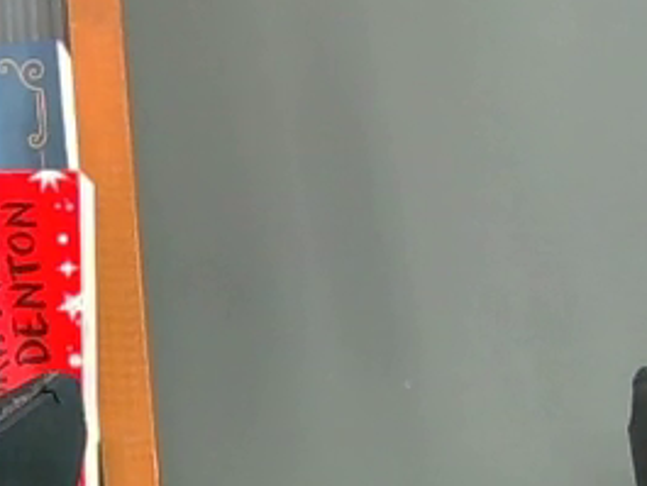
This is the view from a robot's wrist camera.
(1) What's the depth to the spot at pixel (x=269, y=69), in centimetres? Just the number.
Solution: 39.1
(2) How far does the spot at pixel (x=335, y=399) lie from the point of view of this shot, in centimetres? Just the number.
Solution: 37.6
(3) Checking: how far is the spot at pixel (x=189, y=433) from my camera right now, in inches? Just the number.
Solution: 14.7
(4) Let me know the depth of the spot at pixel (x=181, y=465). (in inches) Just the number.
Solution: 14.6
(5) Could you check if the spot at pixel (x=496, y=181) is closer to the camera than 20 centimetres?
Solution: no
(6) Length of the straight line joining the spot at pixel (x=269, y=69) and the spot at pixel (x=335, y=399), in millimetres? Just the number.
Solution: 135
